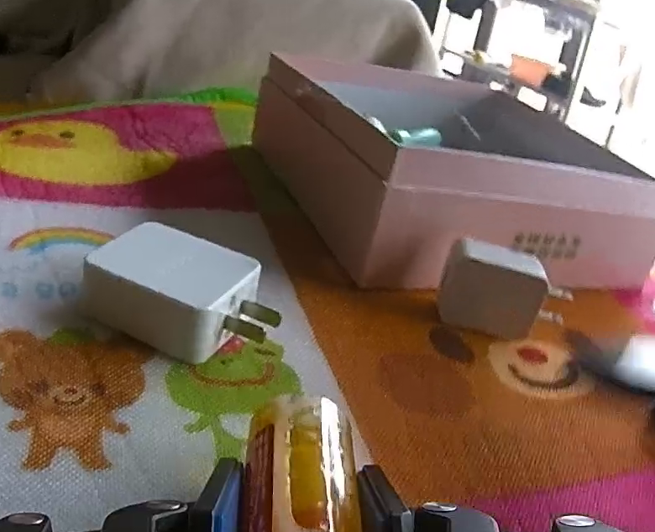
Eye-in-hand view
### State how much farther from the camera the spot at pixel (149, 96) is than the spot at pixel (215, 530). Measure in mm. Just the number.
413

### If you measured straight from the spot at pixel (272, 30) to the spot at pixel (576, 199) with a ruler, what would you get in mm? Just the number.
324

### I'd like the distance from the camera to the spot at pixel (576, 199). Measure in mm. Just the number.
298

